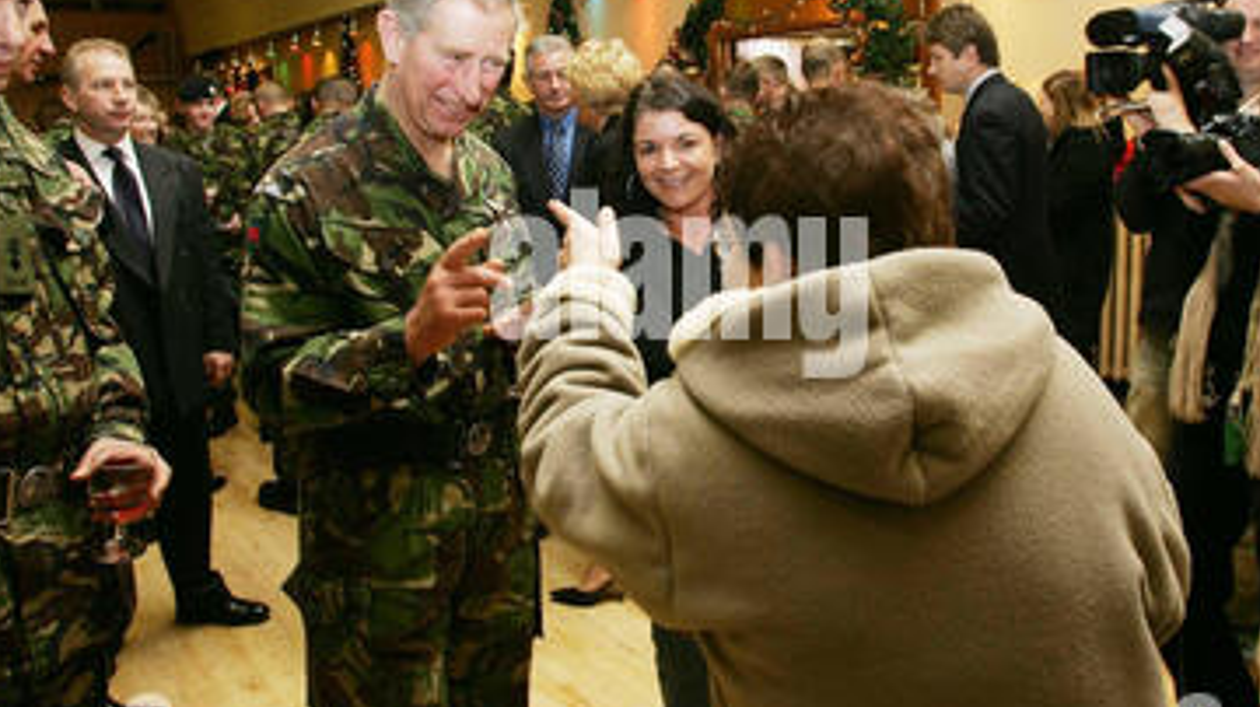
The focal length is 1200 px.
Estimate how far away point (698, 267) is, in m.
2.298
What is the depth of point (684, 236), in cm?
236.4
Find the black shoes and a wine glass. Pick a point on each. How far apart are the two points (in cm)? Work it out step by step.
Black shoes: at (218, 607), depth ≈ 351.5 cm
Wine glass: at (117, 505), depth ≈ 181.5 cm
Gap across the image ≈ 74.8 cm
Depth gap = 351.5 − 181.5 = 170.0 cm
Total distance = √(gap across the image² + depth gap²) = √(74.8² + 170.0²) = 185.7 cm
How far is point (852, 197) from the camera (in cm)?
124.0
